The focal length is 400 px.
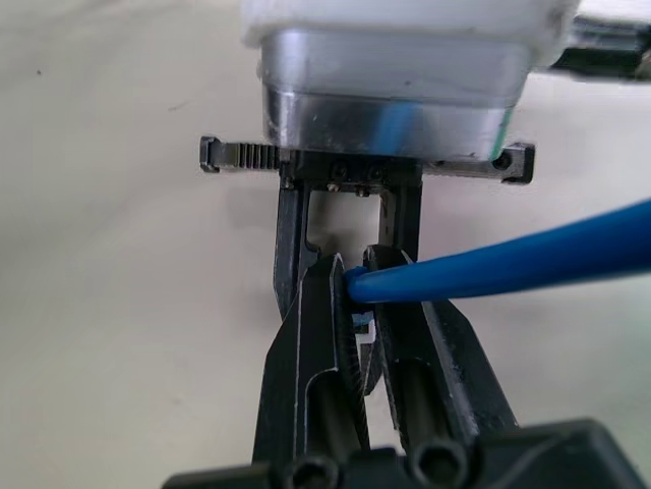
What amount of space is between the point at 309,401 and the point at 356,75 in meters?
0.06

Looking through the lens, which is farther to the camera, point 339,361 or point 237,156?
point 237,156

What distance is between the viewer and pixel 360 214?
0.17 meters

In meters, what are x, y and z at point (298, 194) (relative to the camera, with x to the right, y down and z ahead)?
(-0.007, -0.017, 0.133)

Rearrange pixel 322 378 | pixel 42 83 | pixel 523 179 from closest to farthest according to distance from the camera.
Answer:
pixel 322 378, pixel 523 179, pixel 42 83

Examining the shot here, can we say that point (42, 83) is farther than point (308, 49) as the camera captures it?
Yes

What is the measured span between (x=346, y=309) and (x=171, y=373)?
0.366ft

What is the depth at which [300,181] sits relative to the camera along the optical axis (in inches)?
5.17

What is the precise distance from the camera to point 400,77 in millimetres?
74

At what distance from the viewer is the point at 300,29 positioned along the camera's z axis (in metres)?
0.07

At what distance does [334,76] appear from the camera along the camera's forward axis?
7.5 cm

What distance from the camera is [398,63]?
2.83 inches

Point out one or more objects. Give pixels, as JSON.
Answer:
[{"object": "blue cable", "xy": [508, 264]}]

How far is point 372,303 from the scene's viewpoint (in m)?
0.08

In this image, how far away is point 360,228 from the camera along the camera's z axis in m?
0.17

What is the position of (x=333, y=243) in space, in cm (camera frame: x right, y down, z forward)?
(0.5, 0.0, 16.6)

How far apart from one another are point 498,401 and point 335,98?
0.06 metres
